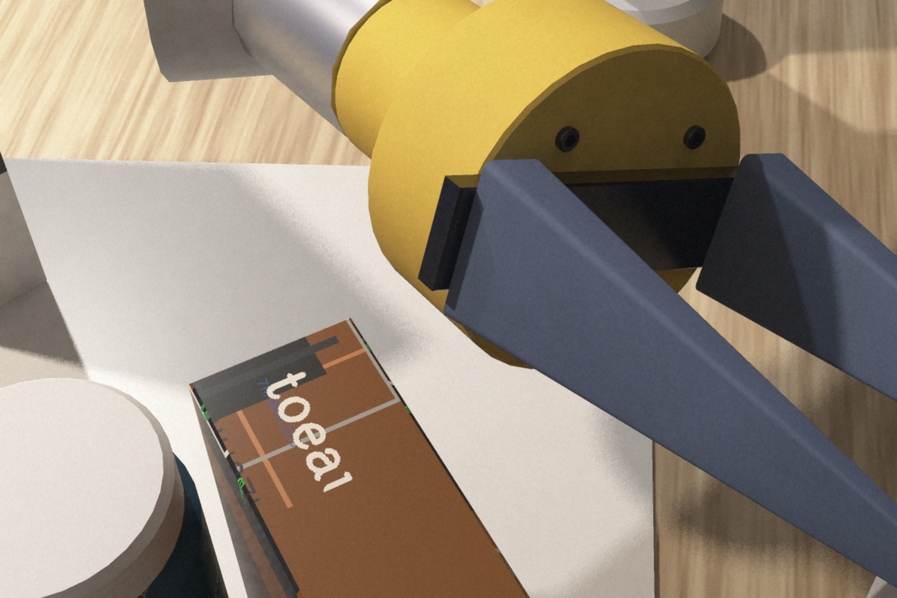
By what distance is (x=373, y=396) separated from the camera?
28.8cm

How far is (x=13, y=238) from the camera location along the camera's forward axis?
52.1cm

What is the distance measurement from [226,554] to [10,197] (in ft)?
0.488

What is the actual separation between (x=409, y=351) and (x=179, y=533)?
0.694ft

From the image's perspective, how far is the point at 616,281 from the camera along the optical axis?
24.2 cm

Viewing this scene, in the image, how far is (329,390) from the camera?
28.9 centimetres

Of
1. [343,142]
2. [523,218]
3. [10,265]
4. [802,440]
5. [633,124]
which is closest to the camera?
[802,440]

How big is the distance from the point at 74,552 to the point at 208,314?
24.6 centimetres

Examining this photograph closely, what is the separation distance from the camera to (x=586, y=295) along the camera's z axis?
9.74 inches

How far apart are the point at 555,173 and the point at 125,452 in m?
0.105

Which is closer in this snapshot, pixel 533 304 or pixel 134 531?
pixel 533 304

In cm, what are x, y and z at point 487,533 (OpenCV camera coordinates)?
(0.7, 4.2, 26.6)

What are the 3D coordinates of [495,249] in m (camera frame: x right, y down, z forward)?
(0.008, -0.009, 0.262)

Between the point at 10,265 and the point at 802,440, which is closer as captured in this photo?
the point at 802,440

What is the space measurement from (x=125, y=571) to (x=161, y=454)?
0.026 meters

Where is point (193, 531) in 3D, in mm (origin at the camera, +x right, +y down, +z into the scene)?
(-54, 49, 312)

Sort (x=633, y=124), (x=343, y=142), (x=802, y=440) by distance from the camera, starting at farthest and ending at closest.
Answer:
(x=343, y=142), (x=633, y=124), (x=802, y=440)

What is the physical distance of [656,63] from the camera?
282 mm

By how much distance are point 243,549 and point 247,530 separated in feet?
0.081

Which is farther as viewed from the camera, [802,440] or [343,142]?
[343,142]

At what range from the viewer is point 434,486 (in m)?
0.273

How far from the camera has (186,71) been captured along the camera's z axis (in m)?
0.388

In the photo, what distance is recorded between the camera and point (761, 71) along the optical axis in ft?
1.996
